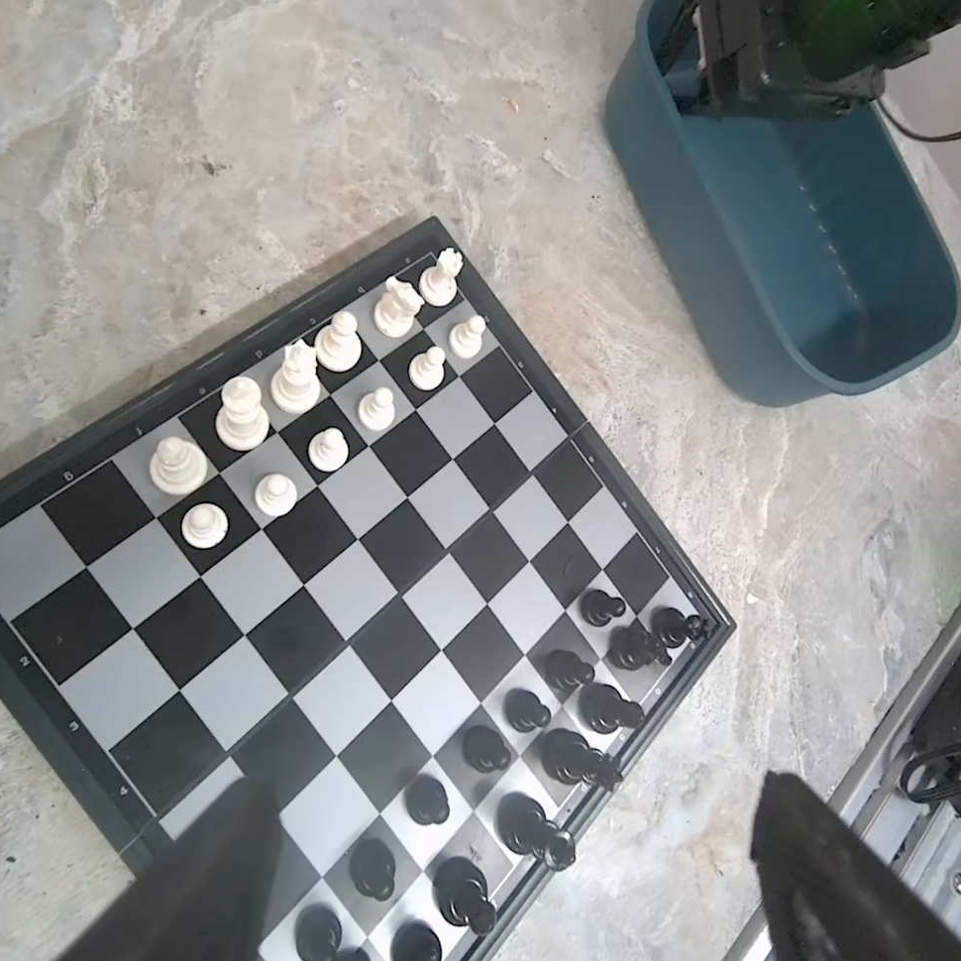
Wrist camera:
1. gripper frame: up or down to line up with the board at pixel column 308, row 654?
down
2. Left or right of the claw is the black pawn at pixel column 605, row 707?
right
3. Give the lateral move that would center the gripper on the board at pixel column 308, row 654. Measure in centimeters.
left 8.1
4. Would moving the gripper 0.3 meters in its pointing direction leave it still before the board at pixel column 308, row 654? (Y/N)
N
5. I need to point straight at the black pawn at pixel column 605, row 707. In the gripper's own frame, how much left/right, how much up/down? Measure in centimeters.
right 4.3, then down 15.5
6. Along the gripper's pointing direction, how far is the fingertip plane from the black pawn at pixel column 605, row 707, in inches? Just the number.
6.1
